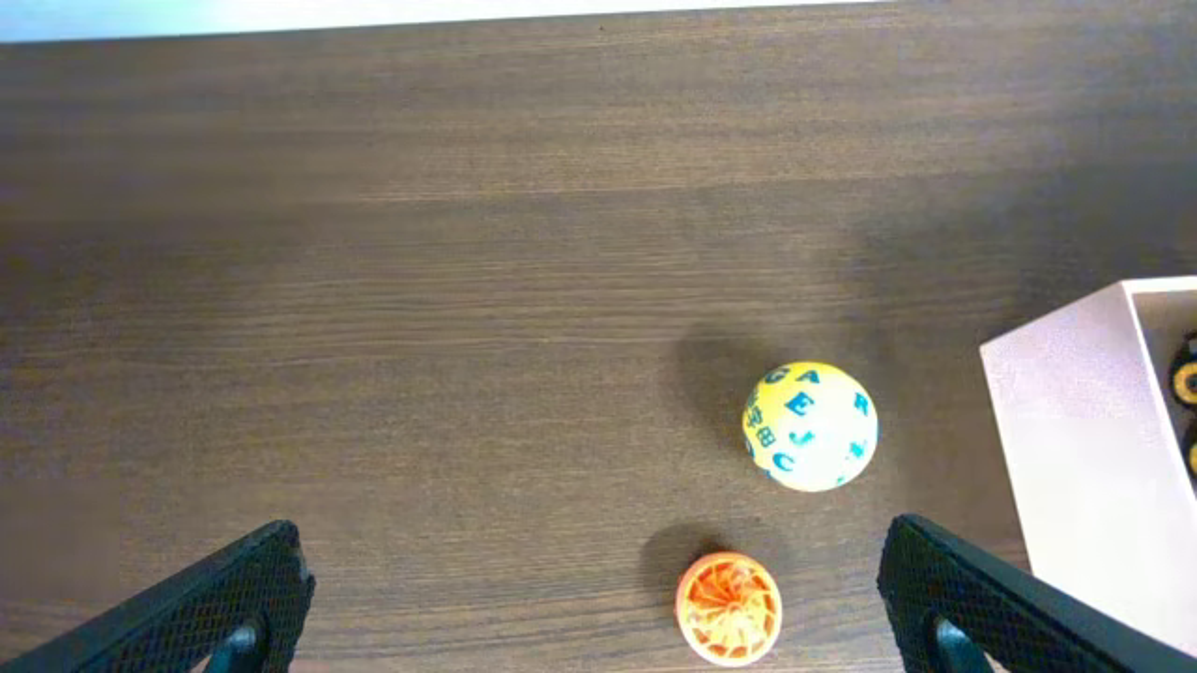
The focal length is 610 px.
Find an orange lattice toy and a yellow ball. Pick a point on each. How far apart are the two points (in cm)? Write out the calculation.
Orange lattice toy: at (730, 597), depth ≈ 29.8 cm
Yellow ball: at (812, 427), depth ≈ 29.0 cm
Difference across the image ≈ 9.3 cm
Depth difference = 29.8 − 29.0 = 0.8 cm
Straight-line distance = √(difference across the image² + depth difference²) = √(9.3² + 0.8²) = 9.3 cm
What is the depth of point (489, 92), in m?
0.423
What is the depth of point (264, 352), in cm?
36.8
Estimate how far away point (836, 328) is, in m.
0.369
